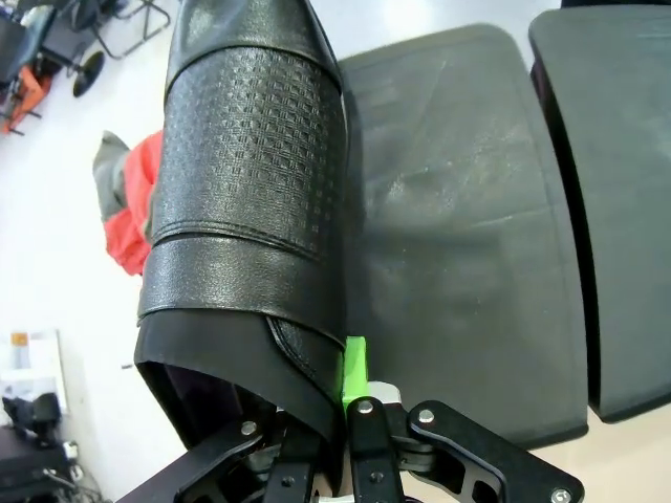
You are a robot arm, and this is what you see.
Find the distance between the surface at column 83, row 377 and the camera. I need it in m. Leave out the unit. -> 1.666
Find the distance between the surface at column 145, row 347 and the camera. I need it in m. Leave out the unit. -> 0.098
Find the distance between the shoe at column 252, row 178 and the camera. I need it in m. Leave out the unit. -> 0.112
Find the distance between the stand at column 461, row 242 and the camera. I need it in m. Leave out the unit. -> 0.193
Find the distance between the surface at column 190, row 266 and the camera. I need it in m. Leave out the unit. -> 0.104
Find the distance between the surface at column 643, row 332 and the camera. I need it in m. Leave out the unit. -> 0.171
